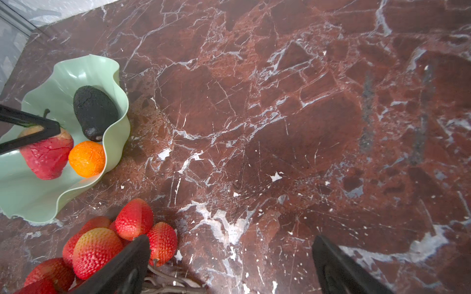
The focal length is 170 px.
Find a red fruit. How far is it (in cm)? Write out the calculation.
Position in the image: (47, 157)
Opposite edges: (43, 140), (60, 174)
Apparent size = √((60 - 43)² + (174 - 140)²) = 38 px
True size ≈ 4.9 cm
Distance = focal length × true size / apparent size = 170 × 4.9 / 38 = 21.9 cm
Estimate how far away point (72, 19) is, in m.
0.446
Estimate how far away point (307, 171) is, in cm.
18.3
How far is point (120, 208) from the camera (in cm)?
23.5
